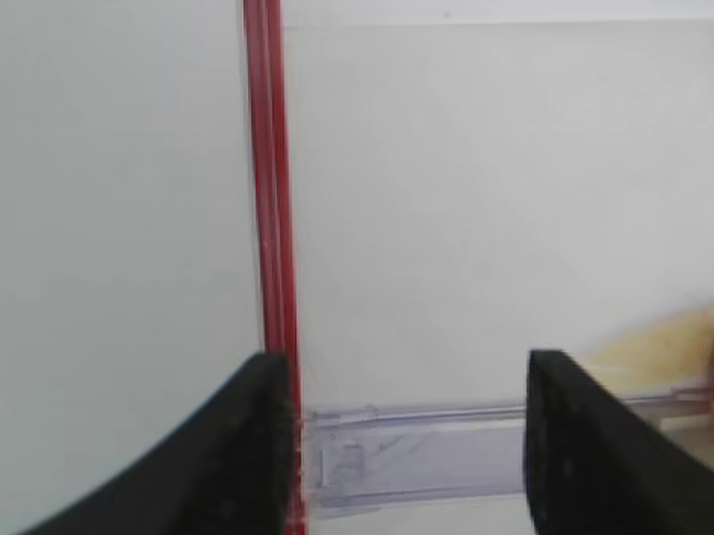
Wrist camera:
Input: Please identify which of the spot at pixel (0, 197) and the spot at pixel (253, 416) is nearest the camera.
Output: The spot at pixel (253, 416).
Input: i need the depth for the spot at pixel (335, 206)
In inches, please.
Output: Approx. 9.1 in.
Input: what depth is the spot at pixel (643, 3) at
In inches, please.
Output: Approx. 8.4 in.
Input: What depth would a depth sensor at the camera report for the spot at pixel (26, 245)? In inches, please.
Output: Approx. 9.1 in.
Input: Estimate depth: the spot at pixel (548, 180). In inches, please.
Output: Approx. 9.1 in.
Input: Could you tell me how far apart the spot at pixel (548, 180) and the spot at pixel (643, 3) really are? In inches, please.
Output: Approx. 2.3 in.
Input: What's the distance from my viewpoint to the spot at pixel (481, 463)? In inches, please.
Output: Approx. 10.4 in.
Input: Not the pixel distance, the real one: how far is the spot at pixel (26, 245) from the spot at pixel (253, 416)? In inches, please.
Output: Approx. 6.4 in.
